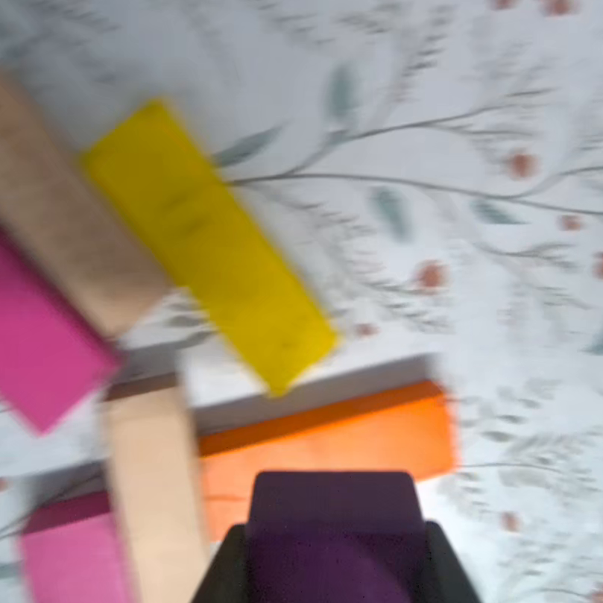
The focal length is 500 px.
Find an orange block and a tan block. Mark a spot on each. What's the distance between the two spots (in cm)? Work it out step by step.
Orange block: at (381, 431), depth ≈ 17.1 cm
Tan block: at (58, 218), depth ≈ 14.2 cm
Difference in the image plane ≈ 11.5 cm
Depth difference = 17.1 - 14.2 = 2.9 cm
Total distance = √(difference in the image plane² + depth difference²) = √(11.5² + 2.9²) = 11.9 cm
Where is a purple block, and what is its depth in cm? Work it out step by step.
Position in the image: (337, 540)
Edges: (250, 592), (414, 592)
Apparent size = 414 - 250 = 164 px
True size ≈ 2.4 cm
Distance = focal length × true size / apparent size = 500 × 2.4 / 164 = 7.3 cm
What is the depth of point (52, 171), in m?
0.140
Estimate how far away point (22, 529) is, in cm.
15.1
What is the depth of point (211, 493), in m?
0.160
